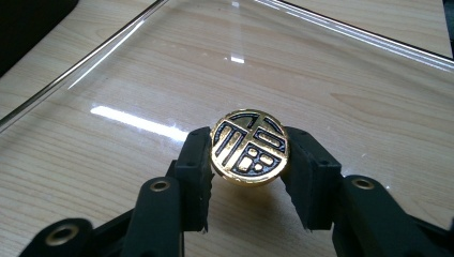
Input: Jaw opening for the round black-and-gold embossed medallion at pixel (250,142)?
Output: 2.8 cm
